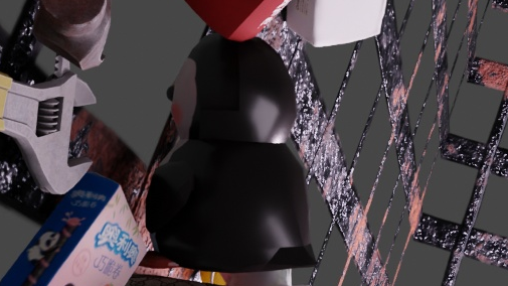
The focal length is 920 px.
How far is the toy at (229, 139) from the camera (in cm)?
71.5
